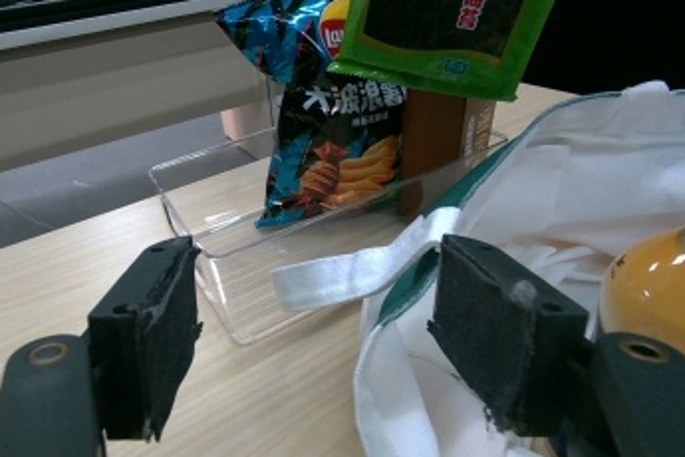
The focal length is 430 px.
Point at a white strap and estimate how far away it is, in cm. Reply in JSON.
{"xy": [334, 279], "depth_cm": 20.8}
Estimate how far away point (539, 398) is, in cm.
7.0
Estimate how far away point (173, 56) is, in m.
1.482
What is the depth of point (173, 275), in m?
0.082
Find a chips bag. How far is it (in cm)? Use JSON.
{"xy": [449, 44], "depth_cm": 26.3}
